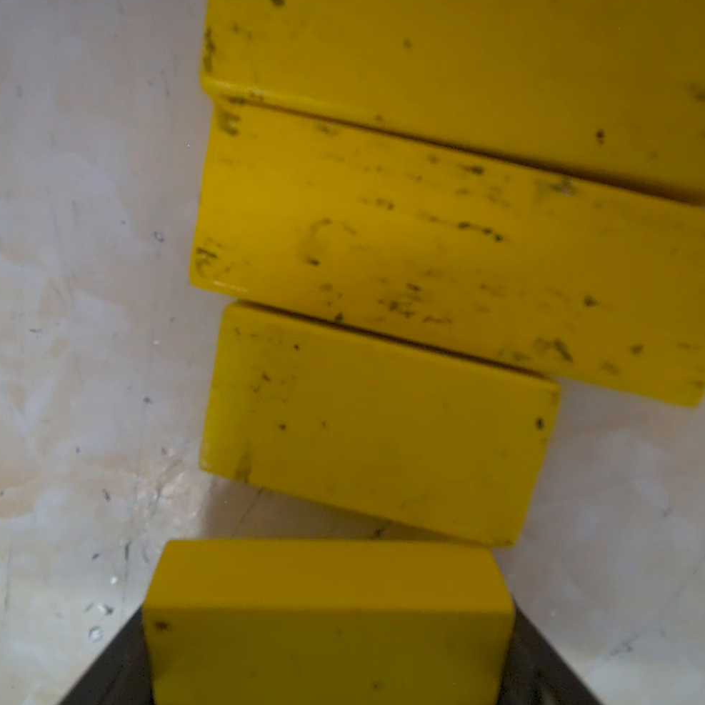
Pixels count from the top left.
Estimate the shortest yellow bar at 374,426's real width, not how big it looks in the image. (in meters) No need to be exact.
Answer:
0.03
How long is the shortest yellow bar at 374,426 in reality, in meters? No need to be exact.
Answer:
0.06
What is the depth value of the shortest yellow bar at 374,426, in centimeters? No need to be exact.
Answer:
9
